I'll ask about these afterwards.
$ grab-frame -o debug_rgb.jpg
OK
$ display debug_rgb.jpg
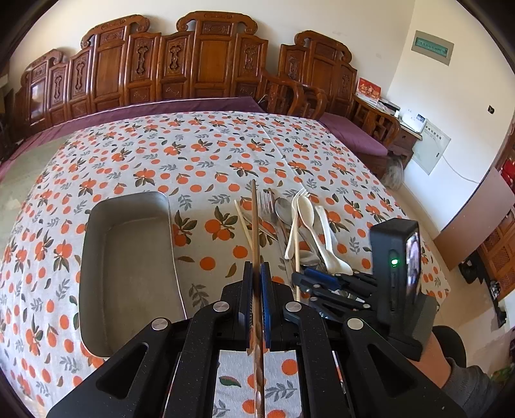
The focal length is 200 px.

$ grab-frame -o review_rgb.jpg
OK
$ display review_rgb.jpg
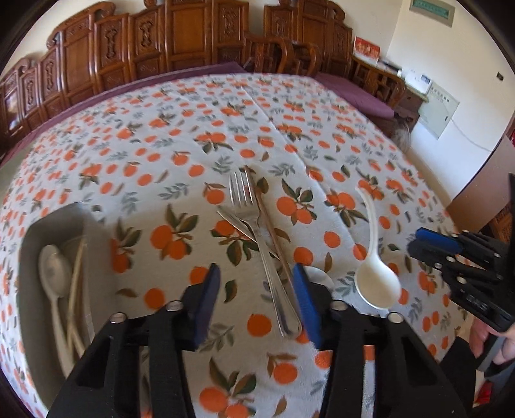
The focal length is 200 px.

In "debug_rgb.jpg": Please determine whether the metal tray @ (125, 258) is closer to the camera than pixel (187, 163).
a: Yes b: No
a
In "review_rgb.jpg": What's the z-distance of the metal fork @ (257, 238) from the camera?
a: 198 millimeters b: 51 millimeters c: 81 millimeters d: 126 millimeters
a
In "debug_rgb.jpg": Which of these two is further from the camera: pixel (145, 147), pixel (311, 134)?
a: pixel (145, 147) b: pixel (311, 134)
b
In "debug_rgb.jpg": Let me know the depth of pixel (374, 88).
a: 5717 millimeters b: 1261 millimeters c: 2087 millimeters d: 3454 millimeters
b
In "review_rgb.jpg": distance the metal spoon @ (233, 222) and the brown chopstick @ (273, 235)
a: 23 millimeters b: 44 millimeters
b
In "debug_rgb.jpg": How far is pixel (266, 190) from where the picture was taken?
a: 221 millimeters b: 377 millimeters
b
